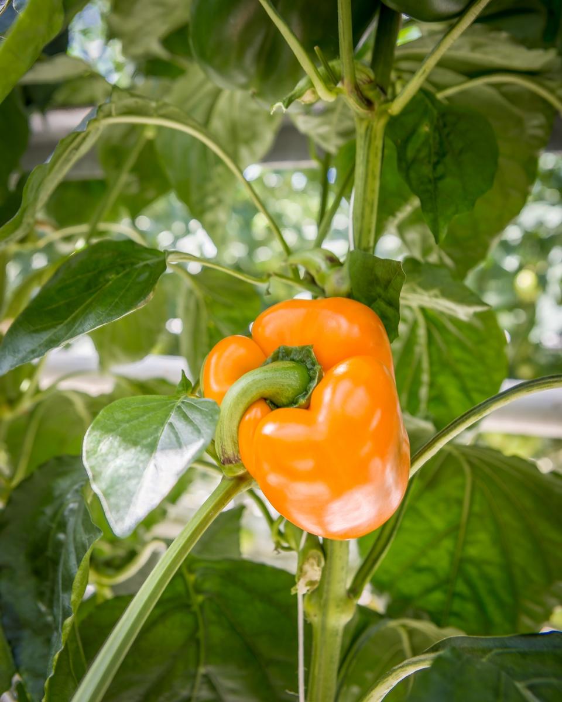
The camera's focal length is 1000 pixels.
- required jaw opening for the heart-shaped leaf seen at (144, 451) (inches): 2
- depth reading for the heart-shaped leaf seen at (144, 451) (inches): 14
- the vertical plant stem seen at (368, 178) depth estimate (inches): 18
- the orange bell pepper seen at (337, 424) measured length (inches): 4
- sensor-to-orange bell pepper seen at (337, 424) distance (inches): 15
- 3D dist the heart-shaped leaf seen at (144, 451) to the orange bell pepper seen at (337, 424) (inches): 3
